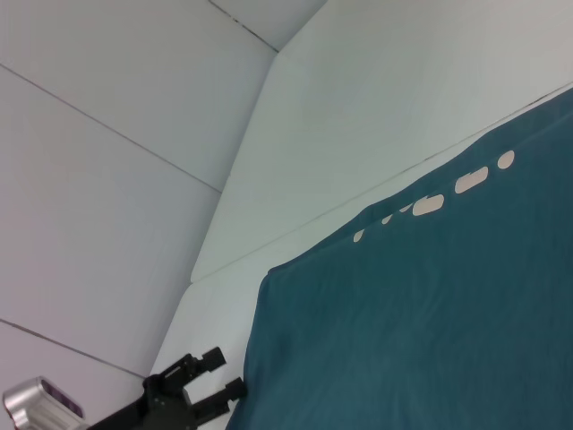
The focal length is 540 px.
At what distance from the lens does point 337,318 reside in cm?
49.8

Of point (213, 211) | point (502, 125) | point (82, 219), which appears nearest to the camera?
point (502, 125)

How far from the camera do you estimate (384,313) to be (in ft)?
1.452

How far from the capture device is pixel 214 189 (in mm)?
1099

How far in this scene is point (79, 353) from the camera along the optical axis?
888 mm

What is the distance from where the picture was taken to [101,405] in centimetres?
88.8

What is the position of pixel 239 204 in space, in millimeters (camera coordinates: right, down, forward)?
(-93, -21, 953)

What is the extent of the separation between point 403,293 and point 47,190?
2.299 ft

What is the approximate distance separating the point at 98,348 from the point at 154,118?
43.4cm

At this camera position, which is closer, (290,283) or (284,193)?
(290,283)

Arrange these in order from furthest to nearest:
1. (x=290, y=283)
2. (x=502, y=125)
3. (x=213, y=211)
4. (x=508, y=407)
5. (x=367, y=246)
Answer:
(x=213, y=211) → (x=290, y=283) → (x=367, y=246) → (x=502, y=125) → (x=508, y=407)

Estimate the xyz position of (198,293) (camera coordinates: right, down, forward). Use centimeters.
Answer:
(-15.6, 12.8, 90.2)

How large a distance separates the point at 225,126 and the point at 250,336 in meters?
0.617

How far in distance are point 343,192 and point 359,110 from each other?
13.9cm

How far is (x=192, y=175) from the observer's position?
42.39 inches

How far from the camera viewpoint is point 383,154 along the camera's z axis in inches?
23.04

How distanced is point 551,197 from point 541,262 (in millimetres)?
47

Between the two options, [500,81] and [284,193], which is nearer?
[500,81]

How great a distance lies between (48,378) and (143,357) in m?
0.151

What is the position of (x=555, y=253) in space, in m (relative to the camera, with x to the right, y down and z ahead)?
(0.160, 0.022, 0.332)

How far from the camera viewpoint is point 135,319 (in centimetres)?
94.9

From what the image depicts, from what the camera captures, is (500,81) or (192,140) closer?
(500,81)

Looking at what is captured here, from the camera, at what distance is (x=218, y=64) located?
115.1cm
